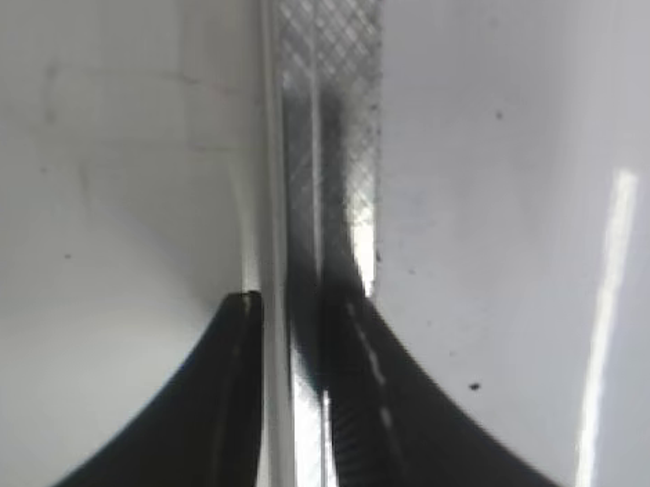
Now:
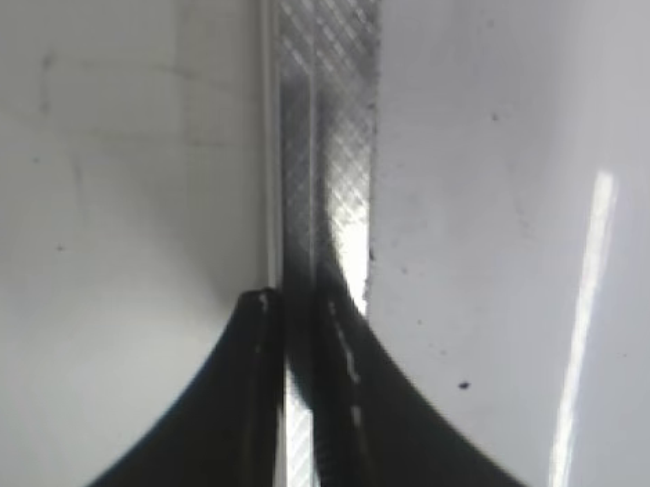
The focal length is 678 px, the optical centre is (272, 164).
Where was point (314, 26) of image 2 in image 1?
[314, 29]
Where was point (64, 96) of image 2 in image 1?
[69, 105]
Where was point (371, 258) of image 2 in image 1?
[377, 259]
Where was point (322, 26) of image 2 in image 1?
[323, 29]
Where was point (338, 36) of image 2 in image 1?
[338, 38]
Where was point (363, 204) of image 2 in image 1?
[367, 205]
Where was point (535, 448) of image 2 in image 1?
[558, 447]
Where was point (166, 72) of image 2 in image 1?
[170, 78]
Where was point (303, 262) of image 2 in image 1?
[308, 264]
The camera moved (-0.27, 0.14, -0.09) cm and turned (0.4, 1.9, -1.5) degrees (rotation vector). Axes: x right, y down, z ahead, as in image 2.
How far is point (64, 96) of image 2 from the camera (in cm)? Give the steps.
Match in image 1: (69, 105)
Lens distortion: small
Without the rotation = (69, 105) rotated by (-0.4, -1.9, 1.5) degrees = (46, 104)
Disparity in x = 46 - 64 = -18 px
Pixels from centre = 46 - 272 = -226 px
Depth = (focal length · move right - pixels from centre · move ahead) / disparity = (678 · (-0.27) - (-226) · (-0.09)) / (-18) = (-183.06 - 20.34) / (-18) = -203.4 / (-18) = 11.3 cm
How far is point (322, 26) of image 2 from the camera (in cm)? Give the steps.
Match in image 1: (323, 29)
Lens distortion: small
Without the rotation = (323, 29) rotated by (-0.4, -1.9, 1.5) degrees = (304, 35)
Disparity in x = 304 - 322 = -18 px
Pixels from centre = 304 - 272 = 32 px
Depth = (focal length · move right - pixels from centre · move ahead) / disparity = (678 · (-0.27) - 32 · (-0.09)) / (-18) = (-183.06 - (-2.88)) / (-18) = -180.18 / (-18) = 10.0 cm
